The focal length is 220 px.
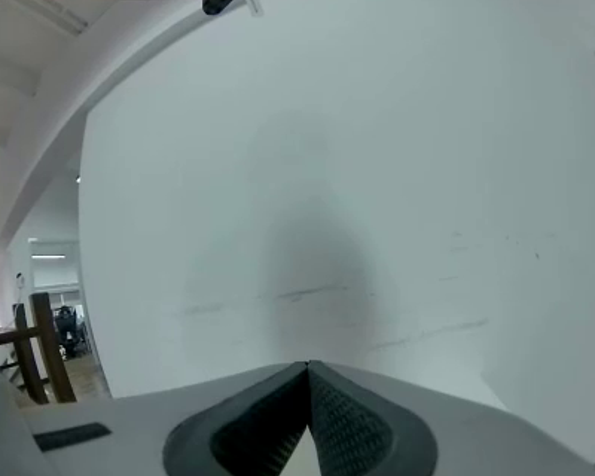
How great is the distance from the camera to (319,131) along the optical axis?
52.8 cm

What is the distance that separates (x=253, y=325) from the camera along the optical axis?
543 mm

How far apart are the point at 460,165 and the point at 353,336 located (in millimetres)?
461

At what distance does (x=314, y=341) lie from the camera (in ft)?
1.626

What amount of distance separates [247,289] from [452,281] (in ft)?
1.586

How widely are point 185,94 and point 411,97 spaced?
71.0cm

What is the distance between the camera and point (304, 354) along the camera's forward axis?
1.637 feet

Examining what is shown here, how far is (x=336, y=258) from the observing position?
496mm

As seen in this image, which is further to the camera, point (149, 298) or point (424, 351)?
point (149, 298)

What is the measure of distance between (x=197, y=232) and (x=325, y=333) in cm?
43.7

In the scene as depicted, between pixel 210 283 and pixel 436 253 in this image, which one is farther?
pixel 210 283

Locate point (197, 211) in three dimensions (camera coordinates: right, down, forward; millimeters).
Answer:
(-285, -76, 613)

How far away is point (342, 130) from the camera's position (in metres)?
0.511

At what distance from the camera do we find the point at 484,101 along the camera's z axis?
41.5 cm

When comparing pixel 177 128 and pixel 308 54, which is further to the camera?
pixel 177 128

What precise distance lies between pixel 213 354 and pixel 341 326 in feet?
1.236

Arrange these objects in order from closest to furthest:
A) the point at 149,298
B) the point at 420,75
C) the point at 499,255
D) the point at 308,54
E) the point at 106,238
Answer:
the point at 499,255
the point at 420,75
the point at 308,54
the point at 149,298
the point at 106,238

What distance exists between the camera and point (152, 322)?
2.128 ft

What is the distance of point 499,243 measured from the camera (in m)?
0.393

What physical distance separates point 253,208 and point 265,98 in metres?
0.317

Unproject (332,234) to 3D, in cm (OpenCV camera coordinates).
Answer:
(7.9, -0.9, 50.2)

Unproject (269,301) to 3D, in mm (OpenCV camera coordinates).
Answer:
(-68, 154, 535)

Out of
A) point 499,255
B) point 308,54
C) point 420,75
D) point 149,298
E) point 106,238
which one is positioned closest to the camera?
point 499,255
